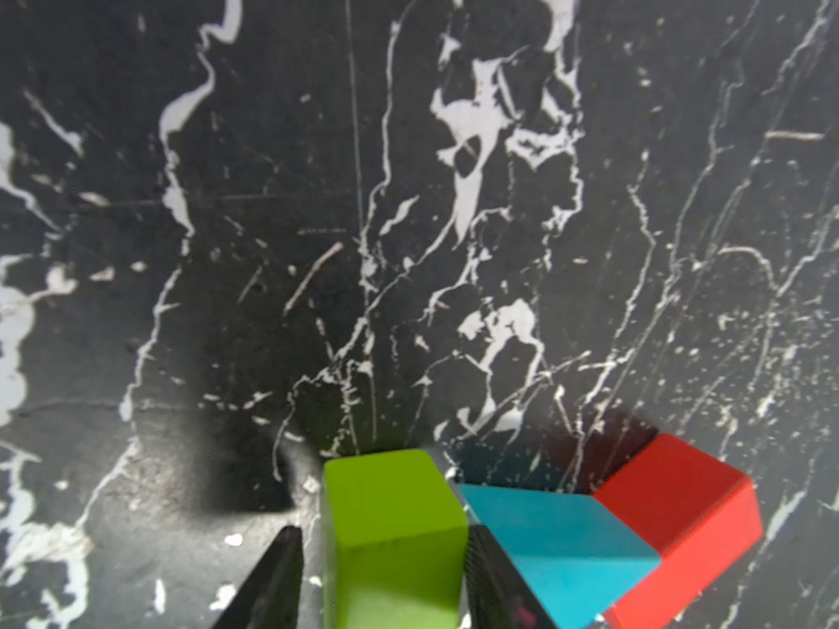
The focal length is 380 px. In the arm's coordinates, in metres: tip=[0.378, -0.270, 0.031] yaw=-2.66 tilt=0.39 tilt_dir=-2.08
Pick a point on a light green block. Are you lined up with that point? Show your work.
Light green block: at (393, 559)
Spot straight below the gripper: (386, 548)
Gap right in the picture ≈ -0.003 m
Gap up in the picture ≈ 0.011 m (measured parallel to the ground, though from here the point appears below the landing spot)
Picture right, in the arm's axes = (cos(yaw), sin(yaw)) = (cos(-2.66), sin(-2.66)) = (-0.886, -0.463)
Picture up, in the arm's axes = (-sin(yaw), cos(yaw)) = (0.463, -0.886)
Move = gap right * picture right + gap up * picture up = -0.003 * (-0.886, -0.463) + 0.011 * (0.463, -0.886) = (0.008, -0.008) m
Target = tip + move = (0.378, -0.270) + (0.008, -0.008) = (0.386, -0.278) m
Distance to move = sqrt(0.008^2 + (-0.008)^2) = 0.011 m
Lined up (within 0.02 m)? 0.011 < 0.02, so yes
